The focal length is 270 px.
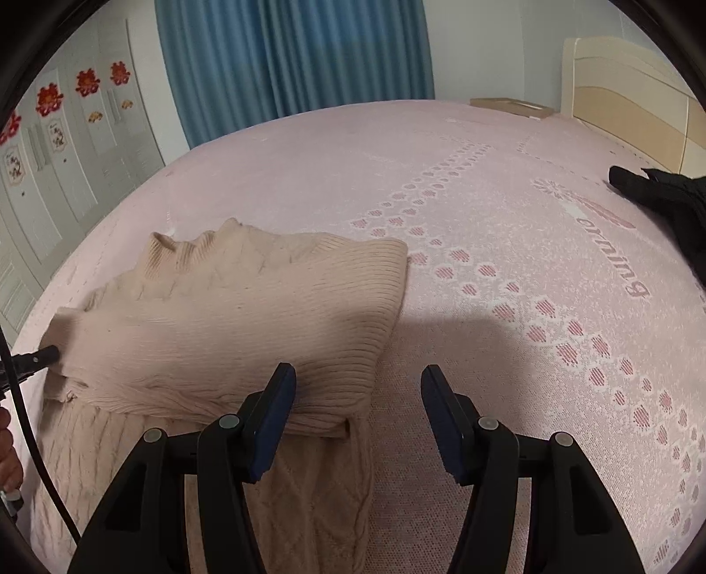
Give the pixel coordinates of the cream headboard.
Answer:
(618, 88)

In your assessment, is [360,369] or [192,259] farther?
[192,259]

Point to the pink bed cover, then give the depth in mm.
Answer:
(486,221), 232 mm

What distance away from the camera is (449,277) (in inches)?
7.34

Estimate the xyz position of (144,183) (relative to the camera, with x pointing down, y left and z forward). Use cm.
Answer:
(-50.7, 91.9, 81.9)

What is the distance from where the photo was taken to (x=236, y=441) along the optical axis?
0.067m

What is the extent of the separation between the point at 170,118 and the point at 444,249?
2.489 m

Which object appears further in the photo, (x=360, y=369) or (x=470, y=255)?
(x=470, y=255)

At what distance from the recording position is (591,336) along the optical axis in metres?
0.133

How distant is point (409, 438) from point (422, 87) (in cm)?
202.9

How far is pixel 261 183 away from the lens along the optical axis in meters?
0.385

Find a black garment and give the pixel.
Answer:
(662, 199)

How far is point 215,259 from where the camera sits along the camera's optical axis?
0.747ft

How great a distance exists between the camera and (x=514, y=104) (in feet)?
2.826

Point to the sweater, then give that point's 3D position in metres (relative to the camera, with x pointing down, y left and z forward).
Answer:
(247,318), at (0.011, 0.070, 0.161)

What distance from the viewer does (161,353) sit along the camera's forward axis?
151 millimetres

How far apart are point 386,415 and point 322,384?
0.117ft

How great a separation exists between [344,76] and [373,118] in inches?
47.14

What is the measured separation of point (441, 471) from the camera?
0.103 metres

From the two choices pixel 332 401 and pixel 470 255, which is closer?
pixel 332 401

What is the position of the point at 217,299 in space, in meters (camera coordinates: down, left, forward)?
(-0.001, 0.103, 0.181)
